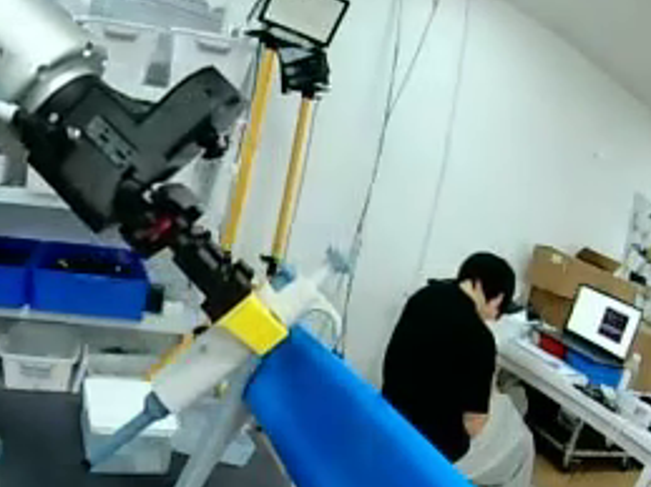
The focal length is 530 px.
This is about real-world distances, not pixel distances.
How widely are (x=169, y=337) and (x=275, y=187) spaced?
2.812 feet

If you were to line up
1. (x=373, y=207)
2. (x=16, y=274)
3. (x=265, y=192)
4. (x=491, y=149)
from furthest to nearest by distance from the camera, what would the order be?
(x=491, y=149)
(x=373, y=207)
(x=265, y=192)
(x=16, y=274)

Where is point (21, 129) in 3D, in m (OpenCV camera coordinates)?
(-0.153, -0.068, 0.244)

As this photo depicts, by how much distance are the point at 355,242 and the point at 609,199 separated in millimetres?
2246

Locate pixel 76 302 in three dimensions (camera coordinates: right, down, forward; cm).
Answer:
(-85.0, 18.5, 167.6)

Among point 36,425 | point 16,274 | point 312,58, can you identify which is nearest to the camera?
point 36,425

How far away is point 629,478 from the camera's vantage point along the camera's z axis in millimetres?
2957

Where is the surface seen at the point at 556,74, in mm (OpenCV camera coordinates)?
(1593, -1188, 3216)

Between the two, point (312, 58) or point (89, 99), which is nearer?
point (89, 99)

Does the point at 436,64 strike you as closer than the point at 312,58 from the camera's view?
No

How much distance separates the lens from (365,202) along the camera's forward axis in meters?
2.751

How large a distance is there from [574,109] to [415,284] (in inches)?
69.57

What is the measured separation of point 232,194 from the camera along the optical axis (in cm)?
180.8

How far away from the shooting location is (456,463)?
1548 millimetres

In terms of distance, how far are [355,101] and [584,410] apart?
5.770 ft

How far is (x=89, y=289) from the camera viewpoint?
5.519ft

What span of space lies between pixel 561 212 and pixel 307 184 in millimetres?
1887

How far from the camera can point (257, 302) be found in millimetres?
290

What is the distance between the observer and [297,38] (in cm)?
176.0

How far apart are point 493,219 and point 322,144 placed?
1.207m

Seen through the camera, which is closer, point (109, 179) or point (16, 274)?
point (109, 179)

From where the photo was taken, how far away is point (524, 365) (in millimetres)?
1857

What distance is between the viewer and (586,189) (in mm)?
3485
